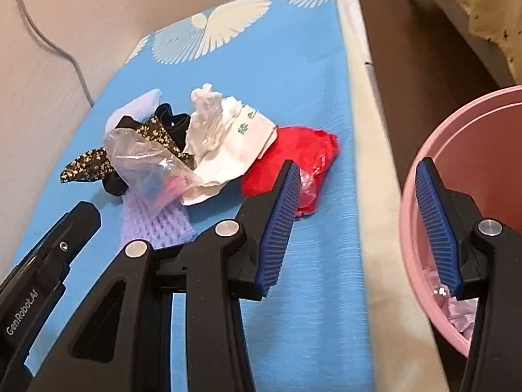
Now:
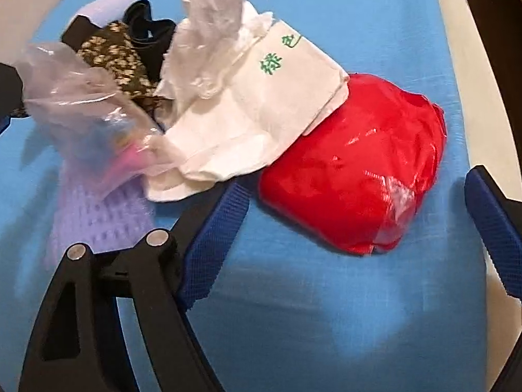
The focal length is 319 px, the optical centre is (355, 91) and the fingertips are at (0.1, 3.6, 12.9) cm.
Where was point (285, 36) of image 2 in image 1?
[249, 112]
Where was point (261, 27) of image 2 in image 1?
[235, 110]
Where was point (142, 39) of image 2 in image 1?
[169, 126]
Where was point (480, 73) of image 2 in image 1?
[369, 112]
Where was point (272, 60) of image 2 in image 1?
[243, 127]
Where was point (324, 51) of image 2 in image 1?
[267, 116]
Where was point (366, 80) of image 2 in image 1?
[294, 127]
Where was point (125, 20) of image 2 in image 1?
[157, 116]
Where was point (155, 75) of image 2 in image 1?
[182, 143]
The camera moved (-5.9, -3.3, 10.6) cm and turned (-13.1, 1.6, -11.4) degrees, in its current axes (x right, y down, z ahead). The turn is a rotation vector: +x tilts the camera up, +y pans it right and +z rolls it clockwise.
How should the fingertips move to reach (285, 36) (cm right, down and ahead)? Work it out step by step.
Match in image 1: (249, 112)
Lens distortion: too large to triangulate
Estimated depth ≈ 14.0 cm
Right of the camera = (x - centre x) * depth / focal length = (285 - 355) * 14.0 / 319 = -3.1 cm
Down from the camera = (y - centre y) * depth / focal length = (36 - 91) * 14.0 / 319 = -2.4 cm
From the fingertips = (right, down, depth) - fingertips = (-3.1, -2.4, 14.0) - (0.1, 3.6, 12.9) = (-3.2, -6.0, 1.1) cm
Is that point where the fingertips would close? no
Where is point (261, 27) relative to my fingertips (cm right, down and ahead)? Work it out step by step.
Match in image 1: (235, 110)
Lens distortion: too large to triangulate
Estimated depth ≈ 13.9 cm
Right of the camera ≈ -4.3 cm
Down from the camera ≈ -2.9 cm
From the fingertips = (right, down, depth) - fingertips = (-4.3, -2.9, 13.9) - (0.1, 3.6, 12.9) = (-4.4, -6.5, 1.0) cm
Is that point where the fingertips would close? no
